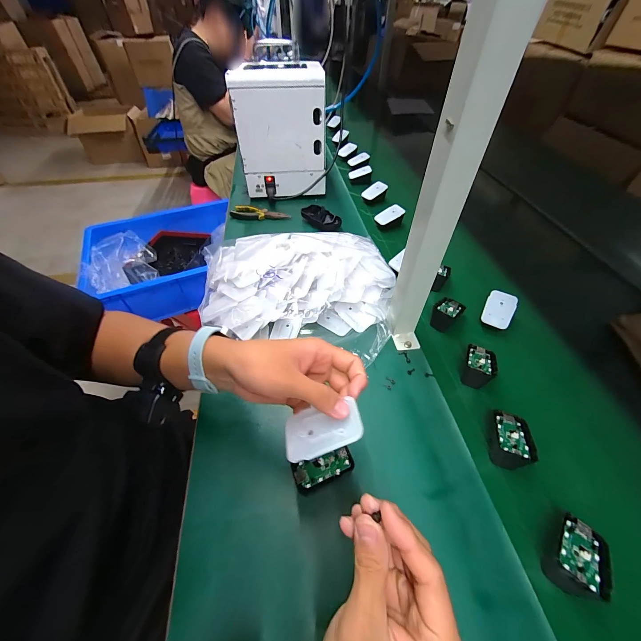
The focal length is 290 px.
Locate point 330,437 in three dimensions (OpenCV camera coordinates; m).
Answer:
(0.008, 0.098, 0.242)

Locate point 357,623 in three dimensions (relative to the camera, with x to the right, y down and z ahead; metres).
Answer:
(0.022, 0.178, 0.169)

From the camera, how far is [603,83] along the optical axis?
45.09 inches

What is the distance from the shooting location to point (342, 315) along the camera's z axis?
19.98 inches

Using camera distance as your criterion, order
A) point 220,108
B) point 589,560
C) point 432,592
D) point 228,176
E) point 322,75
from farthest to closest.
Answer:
point 228,176 → point 220,108 → point 322,75 → point 589,560 → point 432,592

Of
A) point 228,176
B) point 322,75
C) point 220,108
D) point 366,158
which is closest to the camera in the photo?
point 322,75

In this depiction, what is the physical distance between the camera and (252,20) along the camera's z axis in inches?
39.87

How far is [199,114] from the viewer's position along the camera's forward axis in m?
1.224

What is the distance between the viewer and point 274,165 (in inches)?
29.36

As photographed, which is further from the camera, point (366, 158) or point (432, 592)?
point (366, 158)

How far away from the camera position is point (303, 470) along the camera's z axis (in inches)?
13.01

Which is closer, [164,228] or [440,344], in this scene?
[440,344]

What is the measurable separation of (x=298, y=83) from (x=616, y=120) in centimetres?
146.6

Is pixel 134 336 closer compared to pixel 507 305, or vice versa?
pixel 134 336

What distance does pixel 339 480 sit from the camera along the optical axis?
1.132 ft

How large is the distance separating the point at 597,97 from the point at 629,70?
127mm

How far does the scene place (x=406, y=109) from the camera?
1.490 m

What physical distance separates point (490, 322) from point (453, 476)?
0.273 meters

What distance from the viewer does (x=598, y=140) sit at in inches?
45.15

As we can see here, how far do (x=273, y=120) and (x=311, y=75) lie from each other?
0.122 m

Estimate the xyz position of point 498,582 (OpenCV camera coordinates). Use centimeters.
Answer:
(17.6, 25.8, 28.4)

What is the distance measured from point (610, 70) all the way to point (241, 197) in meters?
1.511

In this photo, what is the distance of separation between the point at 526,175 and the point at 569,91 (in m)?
0.597
